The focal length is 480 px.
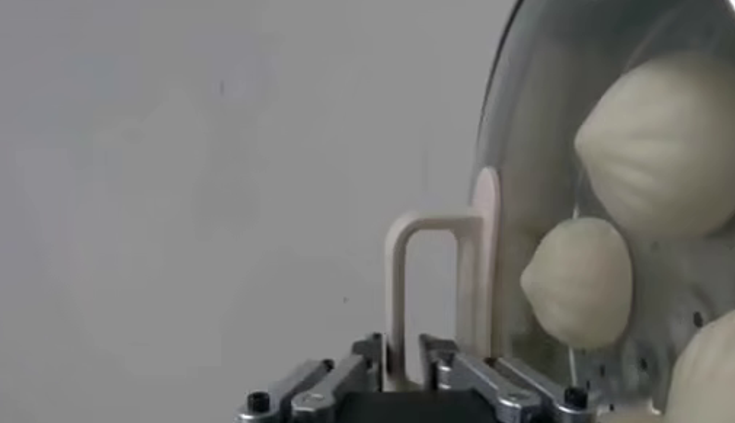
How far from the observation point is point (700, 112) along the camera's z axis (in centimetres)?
17.5

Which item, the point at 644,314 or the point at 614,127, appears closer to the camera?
the point at 614,127

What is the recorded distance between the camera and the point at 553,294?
0.259 metres

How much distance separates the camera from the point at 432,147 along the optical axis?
19.88 inches

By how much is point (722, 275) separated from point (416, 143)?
0.344m

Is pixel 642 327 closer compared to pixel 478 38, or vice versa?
pixel 642 327

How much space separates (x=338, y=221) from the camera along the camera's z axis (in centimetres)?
51.3

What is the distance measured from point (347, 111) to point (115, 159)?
0.806 ft

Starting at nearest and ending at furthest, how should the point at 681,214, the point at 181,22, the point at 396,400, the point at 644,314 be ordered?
the point at 396,400
the point at 681,214
the point at 644,314
the point at 181,22

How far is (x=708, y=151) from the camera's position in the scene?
17.4 cm

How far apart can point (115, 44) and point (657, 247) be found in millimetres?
511

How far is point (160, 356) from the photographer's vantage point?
52.6 cm

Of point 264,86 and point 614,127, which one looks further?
point 264,86

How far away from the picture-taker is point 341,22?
49.5 centimetres

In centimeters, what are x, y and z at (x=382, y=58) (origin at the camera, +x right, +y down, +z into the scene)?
(1.5, -15.6, 49.8)

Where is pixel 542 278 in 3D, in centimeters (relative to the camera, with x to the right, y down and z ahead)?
(9.9, 3.8, 26.7)

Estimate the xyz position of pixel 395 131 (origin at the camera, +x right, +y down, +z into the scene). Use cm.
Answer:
(2.9, -8.3, 50.4)

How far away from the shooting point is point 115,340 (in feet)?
1.716

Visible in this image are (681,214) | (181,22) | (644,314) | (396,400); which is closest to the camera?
(396,400)

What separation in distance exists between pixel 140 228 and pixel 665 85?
48.8cm

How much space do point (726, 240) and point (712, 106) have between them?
0.054m

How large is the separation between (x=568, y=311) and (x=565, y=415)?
0.114m

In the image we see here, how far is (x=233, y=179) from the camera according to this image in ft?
1.662
